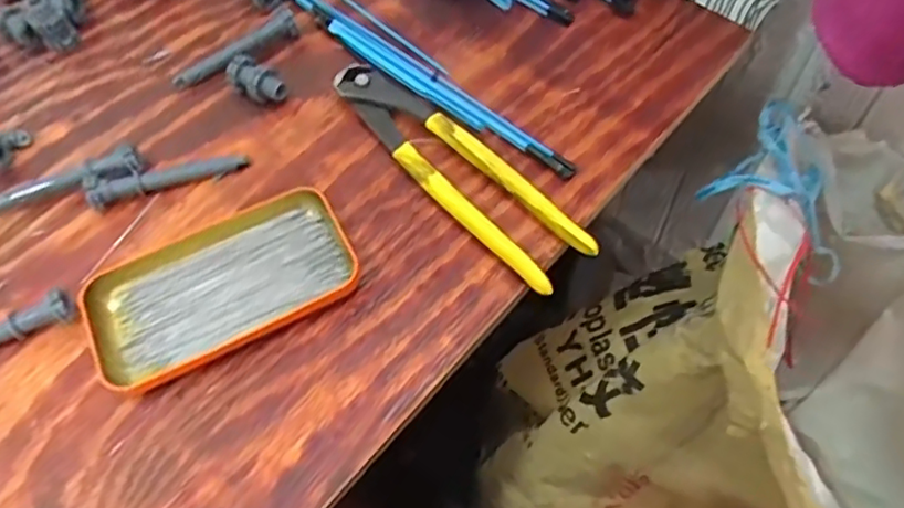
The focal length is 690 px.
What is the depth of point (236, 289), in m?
0.376
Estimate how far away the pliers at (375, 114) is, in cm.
42.5
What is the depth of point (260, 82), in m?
0.449
